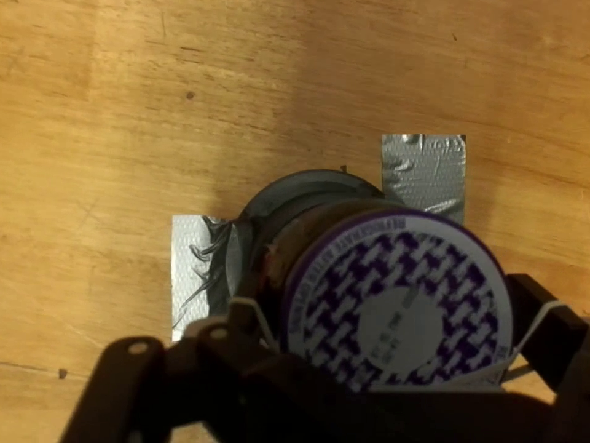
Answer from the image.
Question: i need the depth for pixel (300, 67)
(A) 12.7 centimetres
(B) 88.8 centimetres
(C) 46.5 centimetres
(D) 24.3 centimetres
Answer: (D) 24.3 centimetres

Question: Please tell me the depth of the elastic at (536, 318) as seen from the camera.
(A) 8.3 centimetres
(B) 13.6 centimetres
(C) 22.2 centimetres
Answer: (B) 13.6 centimetres

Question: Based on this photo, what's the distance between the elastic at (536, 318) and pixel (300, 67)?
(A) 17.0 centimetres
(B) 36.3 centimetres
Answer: (A) 17.0 centimetres

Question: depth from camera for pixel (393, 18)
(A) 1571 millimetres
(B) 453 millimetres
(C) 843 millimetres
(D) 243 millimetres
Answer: (D) 243 millimetres

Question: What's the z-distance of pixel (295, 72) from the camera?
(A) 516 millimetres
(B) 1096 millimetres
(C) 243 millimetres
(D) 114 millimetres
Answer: (C) 243 millimetres

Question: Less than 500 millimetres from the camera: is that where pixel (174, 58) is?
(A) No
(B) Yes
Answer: (B) Yes

